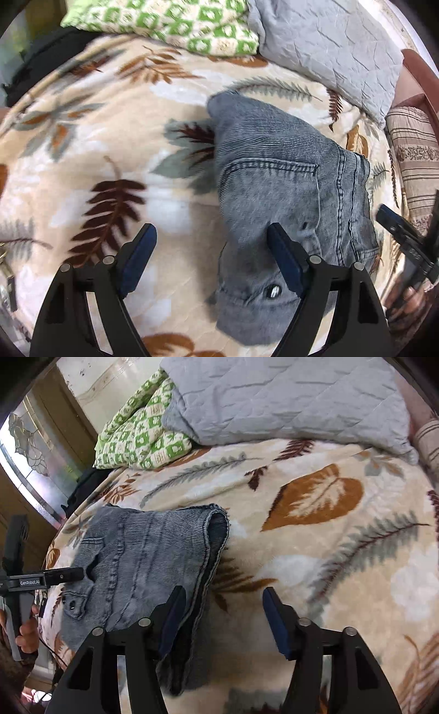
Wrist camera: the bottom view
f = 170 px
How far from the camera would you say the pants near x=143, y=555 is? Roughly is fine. 15 cm.
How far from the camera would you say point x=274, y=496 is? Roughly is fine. 22 cm.
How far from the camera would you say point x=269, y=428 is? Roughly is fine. 28 cm.
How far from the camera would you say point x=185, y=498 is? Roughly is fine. 27 cm.
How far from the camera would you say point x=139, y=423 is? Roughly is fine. 32 cm.
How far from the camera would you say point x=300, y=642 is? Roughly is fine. 6 cm.
